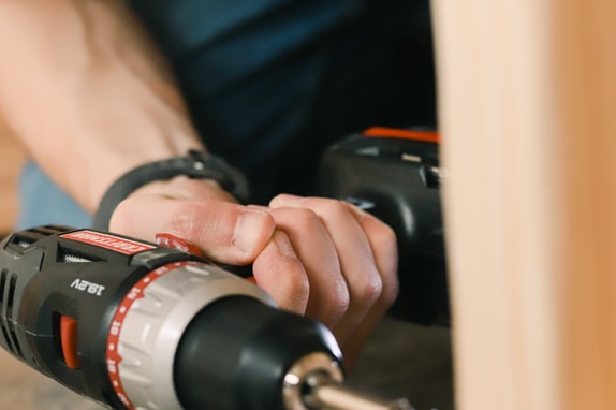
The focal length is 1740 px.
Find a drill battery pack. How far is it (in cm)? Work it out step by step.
Pixel: (398, 204)
Endpoints: (366, 129), (445, 324)
Size in the image = sqrt((445 - 366)^2 + (324 - 129)^2) = 210 px
Actual size: about 8.8 cm
Depth = focal length * actual size / size in the image = 1740 * 8.8 / 210 = 72.9 cm
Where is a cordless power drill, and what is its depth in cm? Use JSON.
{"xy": [188, 326], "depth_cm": 58.0}
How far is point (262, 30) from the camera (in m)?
1.005
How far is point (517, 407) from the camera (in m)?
0.482
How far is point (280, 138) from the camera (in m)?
1.005
